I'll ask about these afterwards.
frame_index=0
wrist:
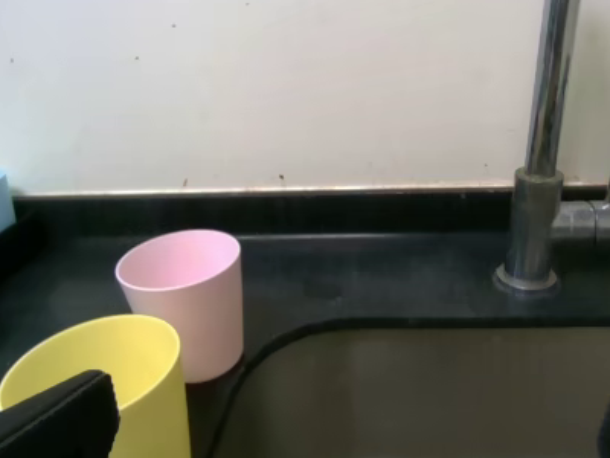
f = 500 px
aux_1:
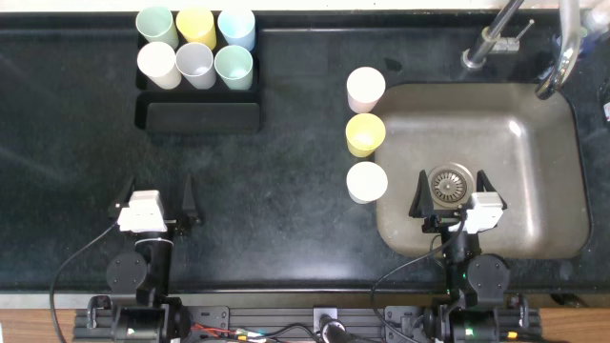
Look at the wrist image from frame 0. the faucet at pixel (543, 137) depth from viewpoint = 34.8 centimetres
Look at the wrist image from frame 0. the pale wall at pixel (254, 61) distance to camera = 45.5 centimetres
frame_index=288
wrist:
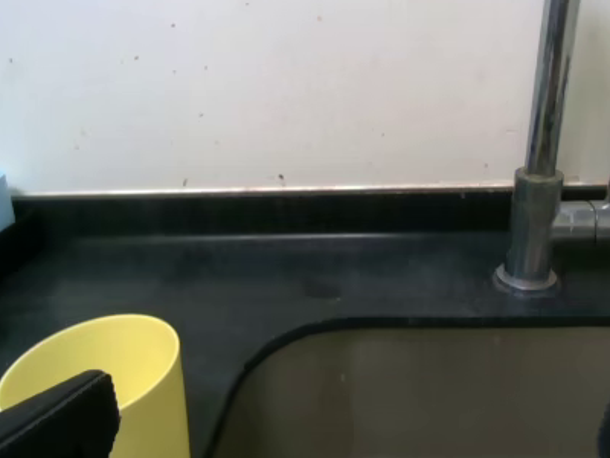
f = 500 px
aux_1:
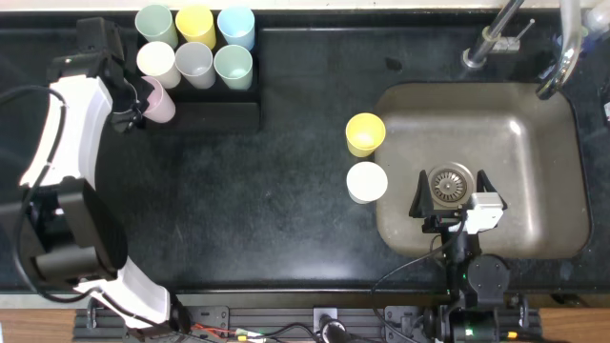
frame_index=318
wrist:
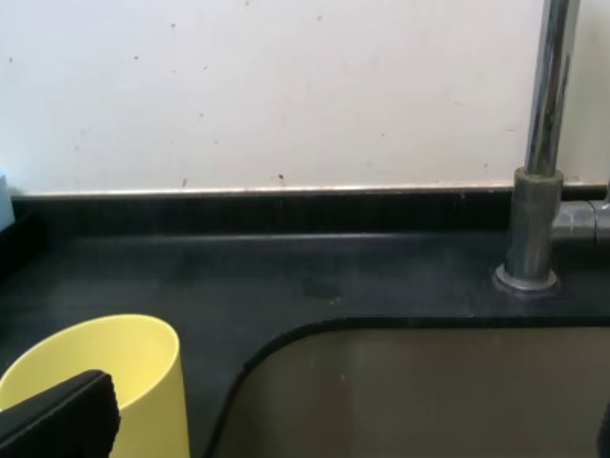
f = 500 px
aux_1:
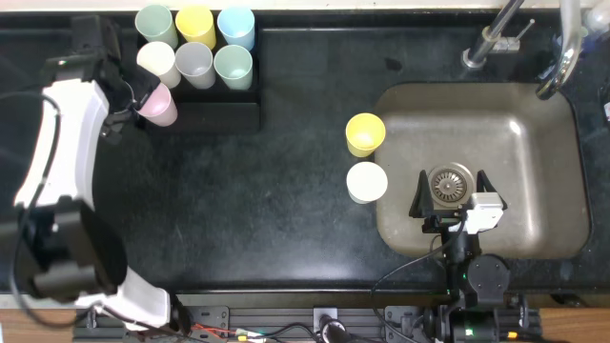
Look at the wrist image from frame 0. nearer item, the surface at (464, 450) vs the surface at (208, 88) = the surface at (464, 450)
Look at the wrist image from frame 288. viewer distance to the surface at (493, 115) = 44.4 centimetres
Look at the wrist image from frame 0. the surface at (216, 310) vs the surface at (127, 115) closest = the surface at (216, 310)
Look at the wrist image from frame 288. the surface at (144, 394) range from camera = 21.8 centimetres
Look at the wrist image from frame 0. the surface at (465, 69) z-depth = 43.1 centimetres
